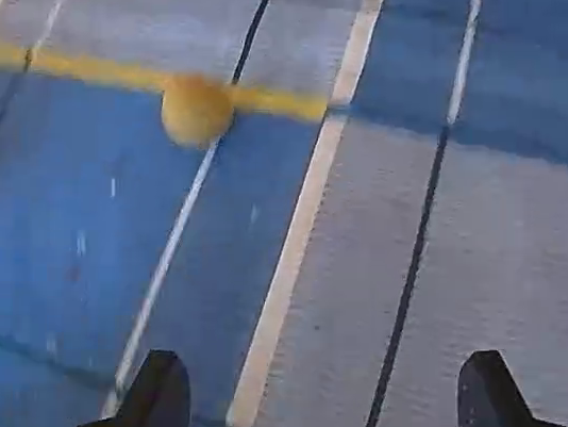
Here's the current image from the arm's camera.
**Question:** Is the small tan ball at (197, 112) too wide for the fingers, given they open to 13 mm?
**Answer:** yep

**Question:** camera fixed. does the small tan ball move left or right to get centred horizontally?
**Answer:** right

